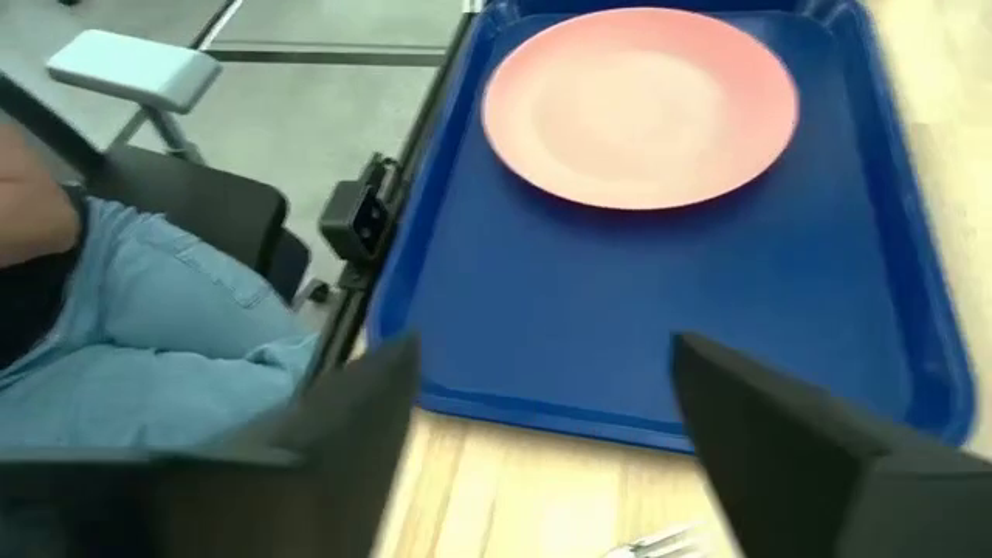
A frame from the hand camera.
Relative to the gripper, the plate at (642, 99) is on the right.
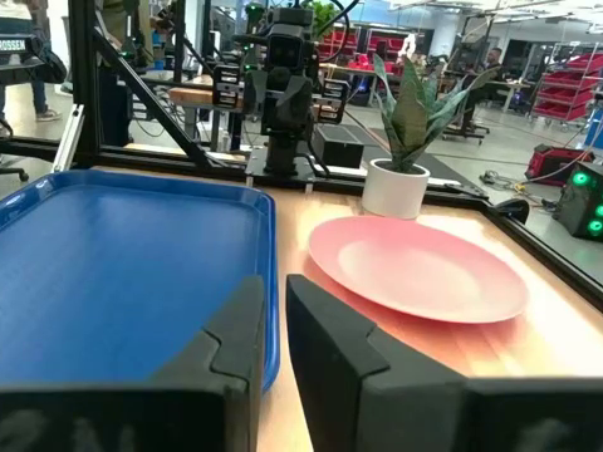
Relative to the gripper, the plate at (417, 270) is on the right.
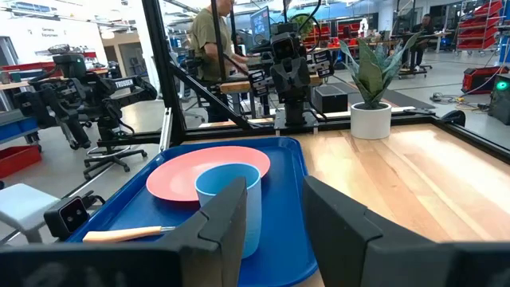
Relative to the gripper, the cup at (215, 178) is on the left.
